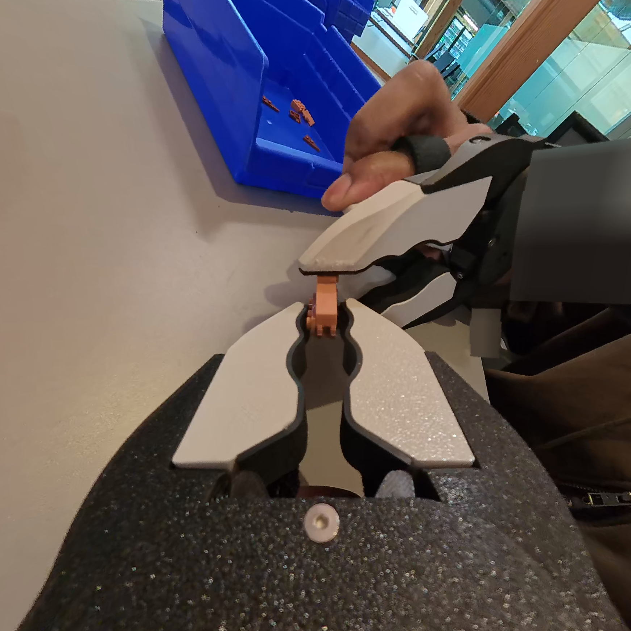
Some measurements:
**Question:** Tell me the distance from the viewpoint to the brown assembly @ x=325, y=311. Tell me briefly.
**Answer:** Roughly 4.4 inches.

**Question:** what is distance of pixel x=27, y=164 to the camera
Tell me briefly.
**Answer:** Around 7.4 inches.

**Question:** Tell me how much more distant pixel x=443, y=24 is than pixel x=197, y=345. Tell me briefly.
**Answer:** 160.4 inches farther.

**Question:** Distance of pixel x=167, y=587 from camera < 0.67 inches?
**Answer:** No

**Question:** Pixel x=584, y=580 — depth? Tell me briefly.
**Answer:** 1.7 inches from the camera.

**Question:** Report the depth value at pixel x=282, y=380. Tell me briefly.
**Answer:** Roughly 3.3 inches.

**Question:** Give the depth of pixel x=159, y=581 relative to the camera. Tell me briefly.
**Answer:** 1.7 inches from the camera.

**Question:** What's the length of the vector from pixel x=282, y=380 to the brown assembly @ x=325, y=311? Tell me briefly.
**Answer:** Estimated: 1.4 inches.

